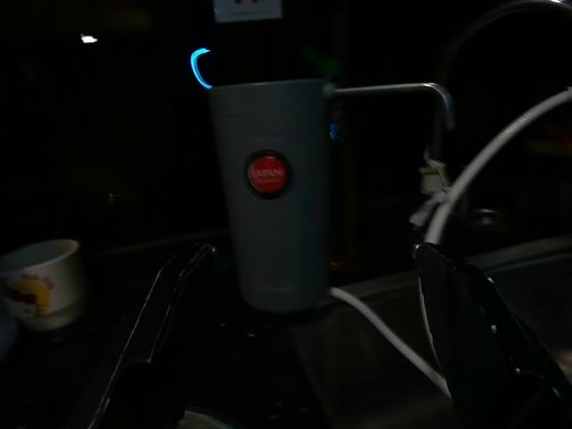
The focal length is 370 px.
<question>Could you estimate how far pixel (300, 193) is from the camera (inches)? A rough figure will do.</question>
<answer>~14 inches</answer>
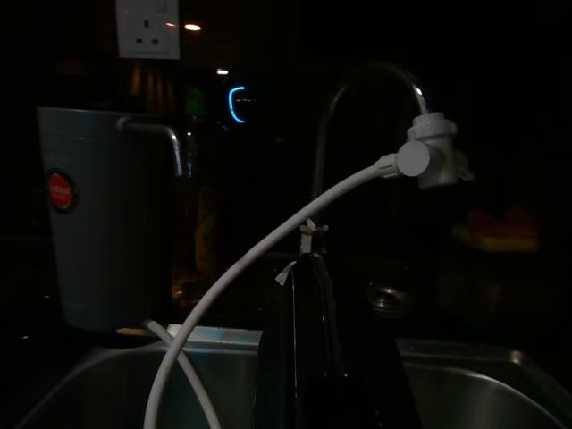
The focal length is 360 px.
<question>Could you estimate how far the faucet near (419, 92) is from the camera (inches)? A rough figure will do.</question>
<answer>~12 inches</answer>
